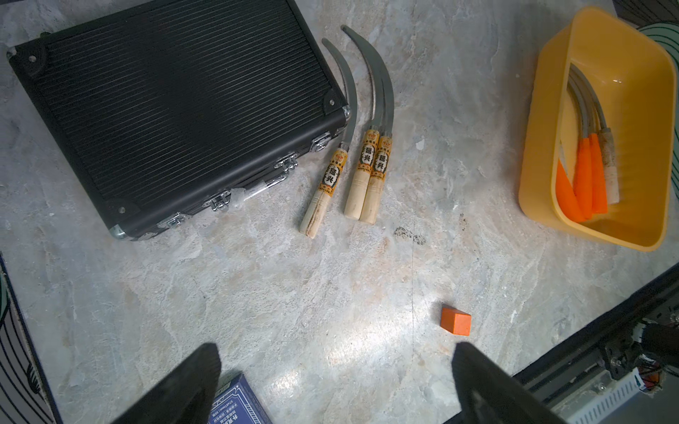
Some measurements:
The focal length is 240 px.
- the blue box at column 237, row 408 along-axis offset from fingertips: 100 mm.
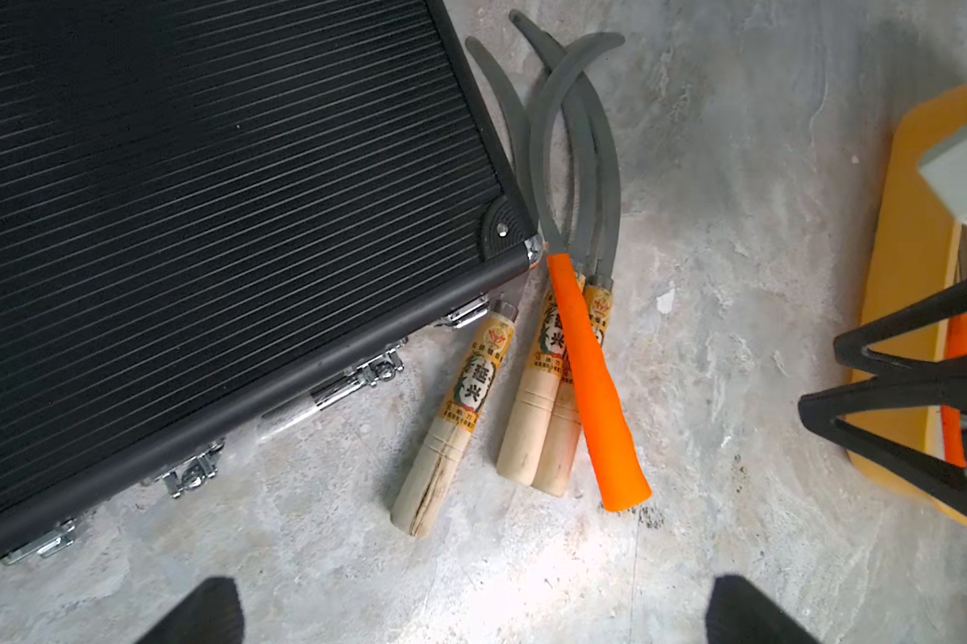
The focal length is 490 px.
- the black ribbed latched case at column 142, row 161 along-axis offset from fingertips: 141 mm.
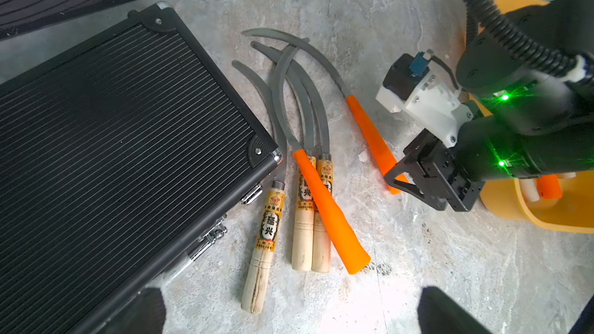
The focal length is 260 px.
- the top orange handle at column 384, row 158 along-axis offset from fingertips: 254 mm.
